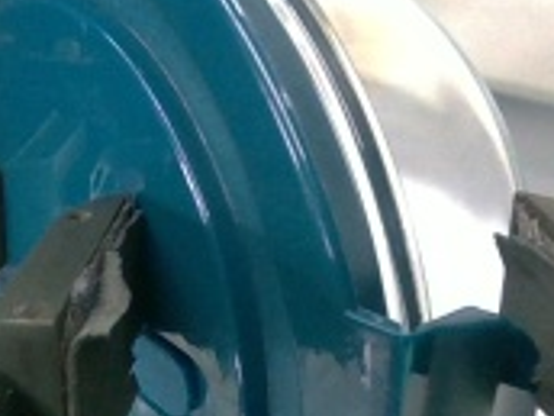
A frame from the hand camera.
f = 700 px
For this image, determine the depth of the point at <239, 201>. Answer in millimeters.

81

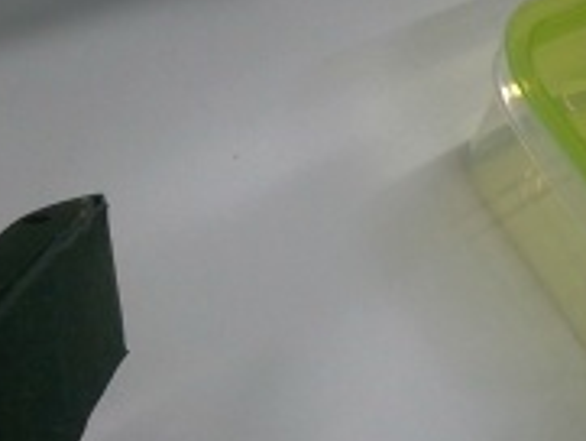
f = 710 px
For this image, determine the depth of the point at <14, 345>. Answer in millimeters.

75

